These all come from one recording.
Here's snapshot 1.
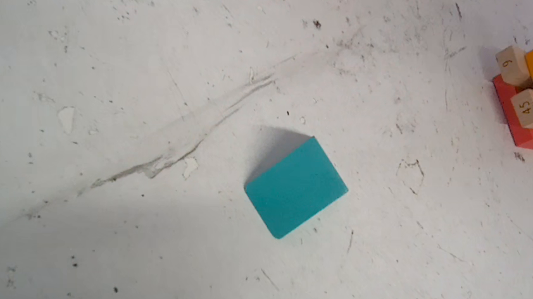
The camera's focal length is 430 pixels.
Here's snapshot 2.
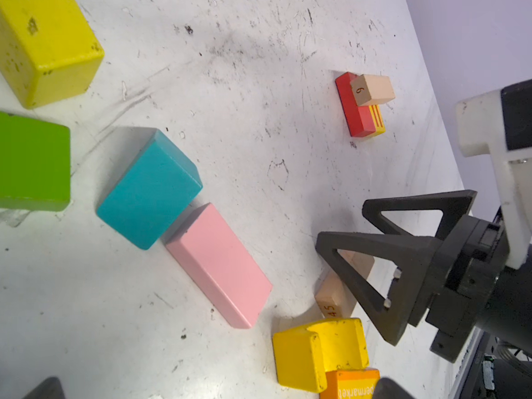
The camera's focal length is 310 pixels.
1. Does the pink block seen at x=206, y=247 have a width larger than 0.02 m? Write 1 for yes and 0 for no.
1
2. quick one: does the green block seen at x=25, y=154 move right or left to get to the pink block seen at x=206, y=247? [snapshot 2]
right
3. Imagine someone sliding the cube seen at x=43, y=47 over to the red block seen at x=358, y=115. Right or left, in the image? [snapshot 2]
right
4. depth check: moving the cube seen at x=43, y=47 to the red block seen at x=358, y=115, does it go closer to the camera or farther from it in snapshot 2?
farther
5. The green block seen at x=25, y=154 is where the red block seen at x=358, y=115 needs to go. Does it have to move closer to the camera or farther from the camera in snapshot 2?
closer
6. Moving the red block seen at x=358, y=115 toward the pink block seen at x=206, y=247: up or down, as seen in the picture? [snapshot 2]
down
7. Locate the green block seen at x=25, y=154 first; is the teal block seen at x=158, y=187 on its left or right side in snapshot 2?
right
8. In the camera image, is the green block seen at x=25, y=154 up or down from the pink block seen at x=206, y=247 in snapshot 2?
up
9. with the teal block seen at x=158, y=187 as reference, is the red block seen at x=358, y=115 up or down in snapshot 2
up
